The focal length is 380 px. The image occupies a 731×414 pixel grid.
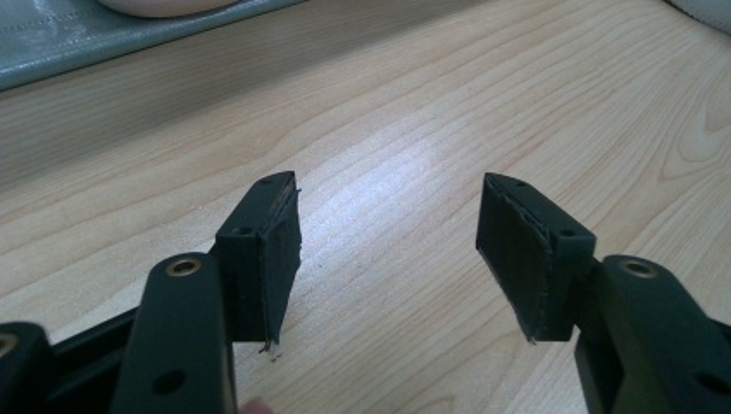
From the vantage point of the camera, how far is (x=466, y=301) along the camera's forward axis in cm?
15.3

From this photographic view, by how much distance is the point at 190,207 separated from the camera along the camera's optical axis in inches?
5.72

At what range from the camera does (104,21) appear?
16.7 cm

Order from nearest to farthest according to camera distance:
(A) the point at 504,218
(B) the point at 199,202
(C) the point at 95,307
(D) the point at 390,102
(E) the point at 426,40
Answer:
(A) the point at 504,218, (C) the point at 95,307, (B) the point at 199,202, (D) the point at 390,102, (E) the point at 426,40

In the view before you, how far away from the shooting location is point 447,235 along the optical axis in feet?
0.542

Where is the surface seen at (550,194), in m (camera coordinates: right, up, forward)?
(0.094, 0.007, 0.189)

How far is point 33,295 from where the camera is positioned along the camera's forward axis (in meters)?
0.121

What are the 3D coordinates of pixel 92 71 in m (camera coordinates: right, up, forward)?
(-0.119, 0.059, 0.162)

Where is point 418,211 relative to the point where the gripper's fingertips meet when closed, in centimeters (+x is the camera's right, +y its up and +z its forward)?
(1.4, 0.0, 5.6)

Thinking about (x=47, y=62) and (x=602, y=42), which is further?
(x=602, y=42)

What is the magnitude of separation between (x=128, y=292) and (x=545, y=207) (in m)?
0.133

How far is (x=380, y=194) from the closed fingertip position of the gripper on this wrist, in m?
0.056

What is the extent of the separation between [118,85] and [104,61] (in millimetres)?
16

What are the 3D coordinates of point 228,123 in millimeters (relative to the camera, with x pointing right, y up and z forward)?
(-61, 37, 166)

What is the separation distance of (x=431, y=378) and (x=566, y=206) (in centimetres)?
11.2

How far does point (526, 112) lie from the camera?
0.212 metres

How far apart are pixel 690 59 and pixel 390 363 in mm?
321

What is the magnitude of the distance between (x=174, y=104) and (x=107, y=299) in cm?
8.5

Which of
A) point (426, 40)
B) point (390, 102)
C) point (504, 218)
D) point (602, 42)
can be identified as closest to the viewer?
point (504, 218)

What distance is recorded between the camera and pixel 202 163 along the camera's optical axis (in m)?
0.154

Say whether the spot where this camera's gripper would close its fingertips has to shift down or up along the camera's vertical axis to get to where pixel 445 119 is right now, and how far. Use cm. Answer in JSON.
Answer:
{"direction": "up", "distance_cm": 4.8}

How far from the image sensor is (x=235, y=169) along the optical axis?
0.513 ft

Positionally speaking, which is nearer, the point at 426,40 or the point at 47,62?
the point at 47,62

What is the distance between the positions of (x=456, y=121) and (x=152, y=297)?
167mm

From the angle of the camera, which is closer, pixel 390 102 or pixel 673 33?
pixel 390 102

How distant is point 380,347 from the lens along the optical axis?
0.138 m

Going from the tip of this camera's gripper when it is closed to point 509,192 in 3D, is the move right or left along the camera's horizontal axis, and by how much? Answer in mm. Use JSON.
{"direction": "right", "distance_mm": 26}
